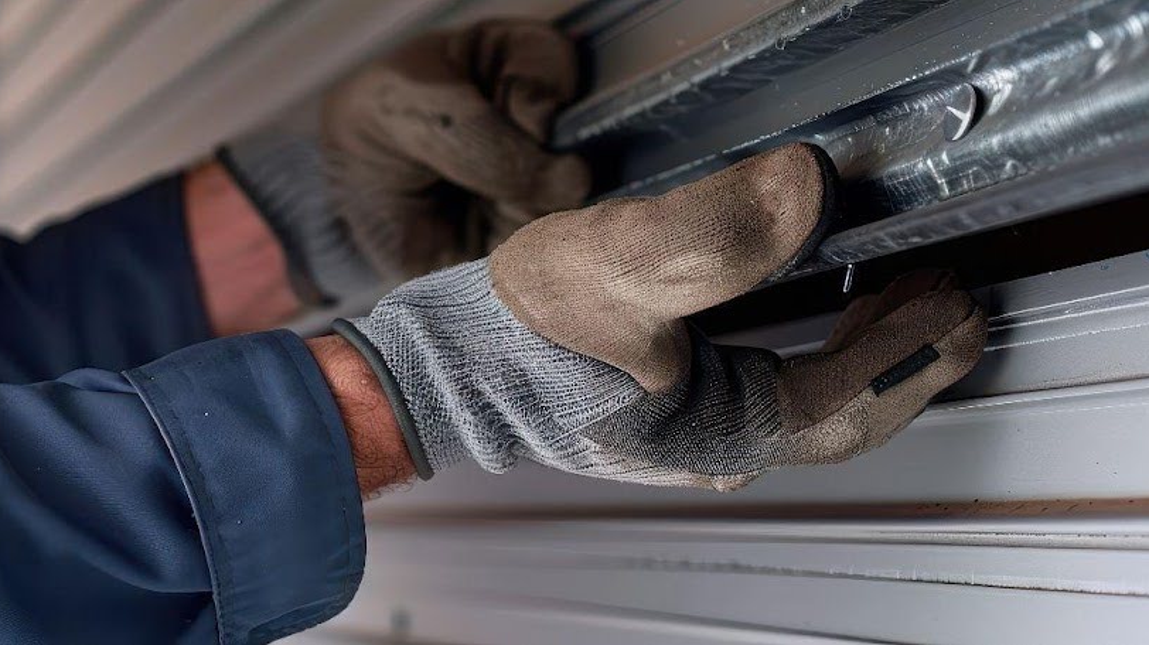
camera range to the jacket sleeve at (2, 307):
32.6 inches
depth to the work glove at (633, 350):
20.5 inches
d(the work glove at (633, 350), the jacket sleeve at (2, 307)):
16.0 inches
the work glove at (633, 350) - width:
3.5 inches
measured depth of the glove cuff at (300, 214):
31.4 inches
